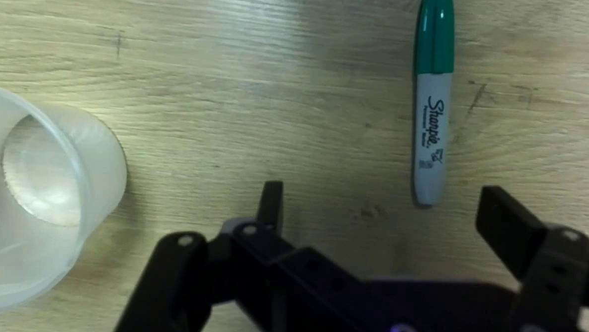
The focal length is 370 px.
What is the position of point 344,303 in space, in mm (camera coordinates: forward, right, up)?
(78, 11, -29)

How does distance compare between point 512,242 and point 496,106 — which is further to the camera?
point 496,106

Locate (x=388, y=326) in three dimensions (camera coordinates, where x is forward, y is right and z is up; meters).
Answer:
(0.070, 0.018, -0.031)

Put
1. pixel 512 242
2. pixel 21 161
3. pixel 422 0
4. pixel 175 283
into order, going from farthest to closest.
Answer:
pixel 21 161 → pixel 422 0 → pixel 512 242 → pixel 175 283

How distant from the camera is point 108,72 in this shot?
0.792ft

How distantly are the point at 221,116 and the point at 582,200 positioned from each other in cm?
25.9

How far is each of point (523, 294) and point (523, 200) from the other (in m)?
0.21

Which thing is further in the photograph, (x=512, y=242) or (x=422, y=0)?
(x=422, y=0)

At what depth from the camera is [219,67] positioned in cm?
24.0

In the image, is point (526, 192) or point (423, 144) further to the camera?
point (526, 192)

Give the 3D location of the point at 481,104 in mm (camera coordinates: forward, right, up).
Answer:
(243, 125, 41)

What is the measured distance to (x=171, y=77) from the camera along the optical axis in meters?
0.24

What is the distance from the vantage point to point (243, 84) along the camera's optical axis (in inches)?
9.52

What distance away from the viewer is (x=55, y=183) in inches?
10.01

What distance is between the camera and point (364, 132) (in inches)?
9.69

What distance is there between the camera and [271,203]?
0.452 feet

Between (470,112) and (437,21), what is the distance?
66 millimetres

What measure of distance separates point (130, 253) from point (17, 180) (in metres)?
0.09

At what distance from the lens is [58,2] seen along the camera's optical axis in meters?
0.23

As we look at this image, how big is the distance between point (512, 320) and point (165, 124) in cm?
22.6

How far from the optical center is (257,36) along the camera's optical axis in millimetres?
236

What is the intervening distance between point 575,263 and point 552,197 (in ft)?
0.64

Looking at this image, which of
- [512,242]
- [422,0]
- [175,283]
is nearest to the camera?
[175,283]
